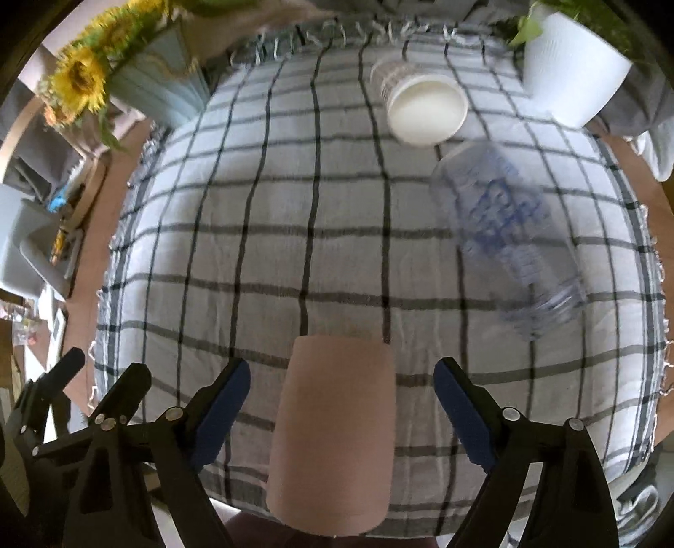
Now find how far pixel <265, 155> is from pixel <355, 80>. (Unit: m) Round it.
0.15 meters
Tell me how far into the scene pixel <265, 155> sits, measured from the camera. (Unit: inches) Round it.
9 inches
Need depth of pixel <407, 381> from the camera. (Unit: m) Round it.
0.16 meters
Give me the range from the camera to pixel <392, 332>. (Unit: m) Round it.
0.17 meters
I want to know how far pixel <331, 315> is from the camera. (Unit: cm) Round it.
18 centimeters
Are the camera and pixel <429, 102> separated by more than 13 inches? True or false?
false
